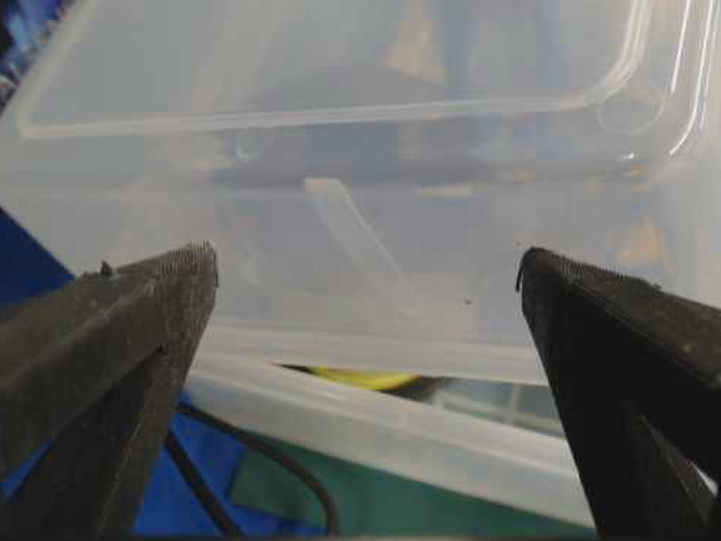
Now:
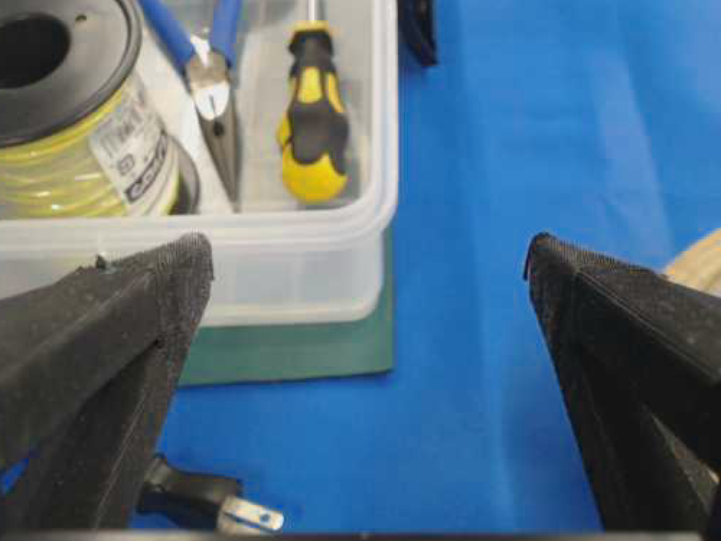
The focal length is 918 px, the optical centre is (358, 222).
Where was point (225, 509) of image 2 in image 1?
out of view
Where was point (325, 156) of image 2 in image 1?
hidden
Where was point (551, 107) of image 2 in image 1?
out of view
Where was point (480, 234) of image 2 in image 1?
out of view
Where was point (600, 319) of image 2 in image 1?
on the gripper
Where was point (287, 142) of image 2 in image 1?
hidden
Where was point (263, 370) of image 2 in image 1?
out of view
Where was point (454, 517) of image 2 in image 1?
out of view
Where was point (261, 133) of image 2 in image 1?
hidden
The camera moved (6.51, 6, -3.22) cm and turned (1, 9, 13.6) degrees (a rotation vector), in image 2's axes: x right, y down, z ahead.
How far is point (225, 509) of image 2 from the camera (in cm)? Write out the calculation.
Match in image 1: out of view, so can't triangulate
Depth ≈ 29.1 cm
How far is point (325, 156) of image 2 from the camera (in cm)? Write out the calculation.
Match in image 1: hidden, so can't triangulate
Depth ≈ 34.2 cm
